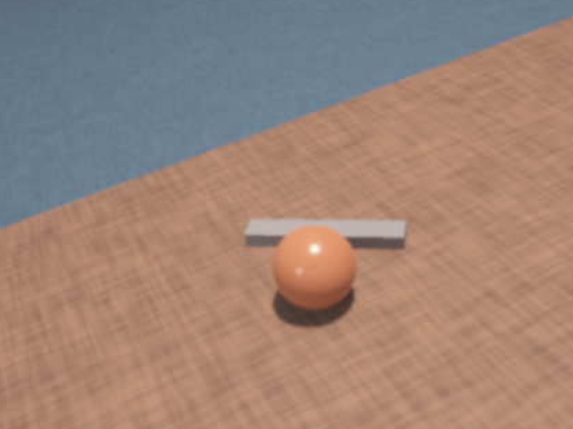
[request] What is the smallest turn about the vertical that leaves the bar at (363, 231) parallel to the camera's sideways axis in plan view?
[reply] about 13°
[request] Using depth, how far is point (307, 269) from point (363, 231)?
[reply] about 0.069 metres
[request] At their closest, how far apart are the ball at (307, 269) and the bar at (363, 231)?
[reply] about 0.022 metres
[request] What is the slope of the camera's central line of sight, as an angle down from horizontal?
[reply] about 35°
